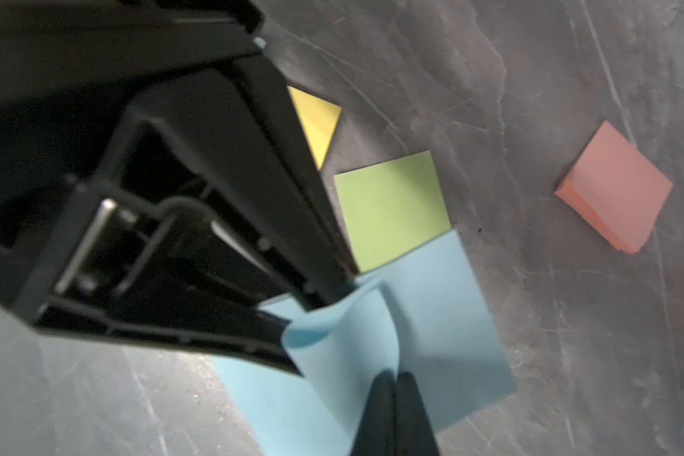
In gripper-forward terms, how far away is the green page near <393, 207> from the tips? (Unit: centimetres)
Around 18.2 cm
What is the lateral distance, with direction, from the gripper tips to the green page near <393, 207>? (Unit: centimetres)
0.6 cm right
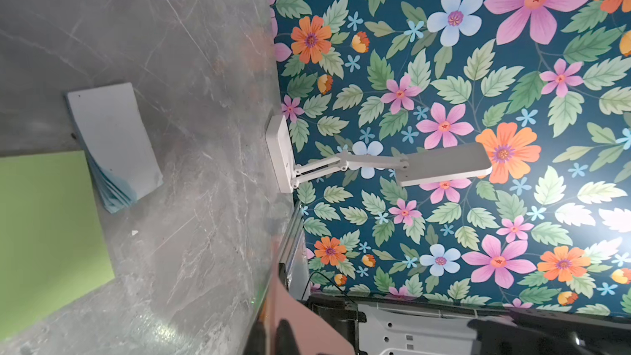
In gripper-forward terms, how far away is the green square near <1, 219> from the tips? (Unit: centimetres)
Around 4.7 cm
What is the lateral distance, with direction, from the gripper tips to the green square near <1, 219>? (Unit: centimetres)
12.9 cm left
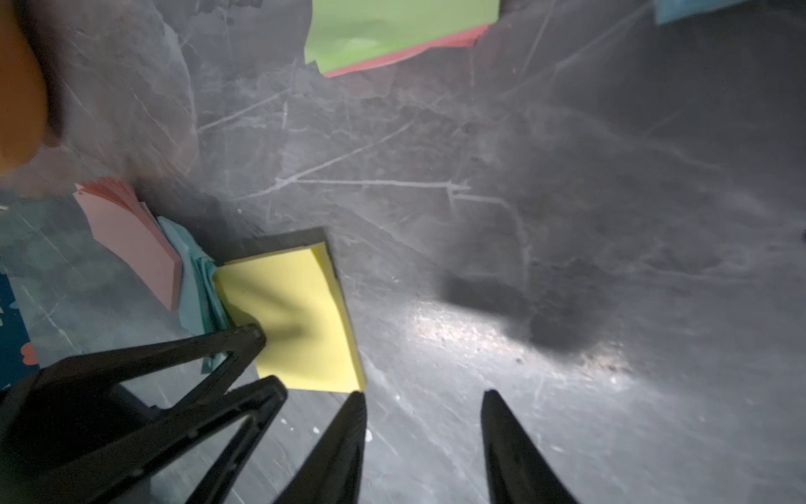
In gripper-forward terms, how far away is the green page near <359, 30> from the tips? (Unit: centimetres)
Around 6.3 cm
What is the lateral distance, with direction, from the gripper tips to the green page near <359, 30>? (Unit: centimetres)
2.2 cm left
